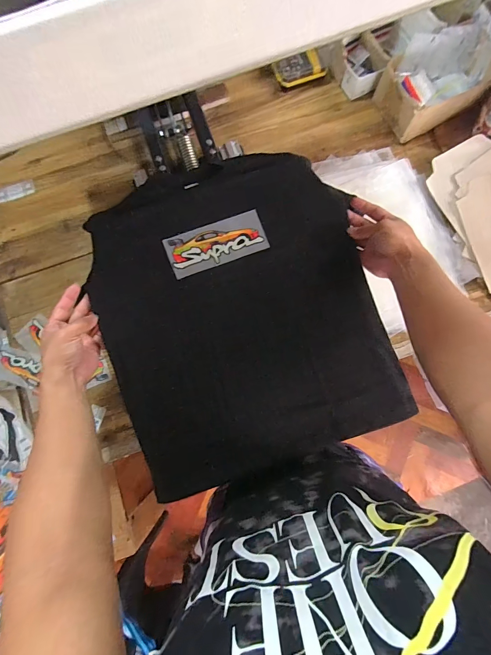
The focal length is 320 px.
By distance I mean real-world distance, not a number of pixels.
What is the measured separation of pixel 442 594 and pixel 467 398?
186 mm

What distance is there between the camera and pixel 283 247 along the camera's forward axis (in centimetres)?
52.7

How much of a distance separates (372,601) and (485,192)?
0.76 meters

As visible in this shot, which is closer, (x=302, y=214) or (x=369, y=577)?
(x=369, y=577)

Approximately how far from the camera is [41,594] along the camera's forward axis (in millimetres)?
260

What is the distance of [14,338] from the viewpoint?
0.65 metres

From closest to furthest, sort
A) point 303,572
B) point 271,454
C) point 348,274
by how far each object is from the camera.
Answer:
point 303,572 → point 271,454 → point 348,274

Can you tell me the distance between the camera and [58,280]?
0.68 meters

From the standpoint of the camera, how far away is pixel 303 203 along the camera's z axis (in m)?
0.53

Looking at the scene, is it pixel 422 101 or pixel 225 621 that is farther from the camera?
pixel 422 101

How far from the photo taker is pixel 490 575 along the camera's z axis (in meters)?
0.18

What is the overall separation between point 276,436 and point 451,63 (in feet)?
2.76

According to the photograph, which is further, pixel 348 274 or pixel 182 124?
pixel 182 124

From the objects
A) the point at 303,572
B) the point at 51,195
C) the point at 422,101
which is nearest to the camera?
the point at 303,572

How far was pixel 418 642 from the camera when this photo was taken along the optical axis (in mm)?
165

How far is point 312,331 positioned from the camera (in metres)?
0.51

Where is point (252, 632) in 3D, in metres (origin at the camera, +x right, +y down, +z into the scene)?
(0.005, 0.191, 0.202)

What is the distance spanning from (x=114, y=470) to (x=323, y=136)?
85.9cm

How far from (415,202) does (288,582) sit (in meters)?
0.69

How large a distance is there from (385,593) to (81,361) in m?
0.43

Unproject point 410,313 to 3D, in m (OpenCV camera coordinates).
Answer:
(0.214, -0.018, 0.417)

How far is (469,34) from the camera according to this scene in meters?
0.63

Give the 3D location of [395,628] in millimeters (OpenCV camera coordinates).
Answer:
(82, 164, 175)
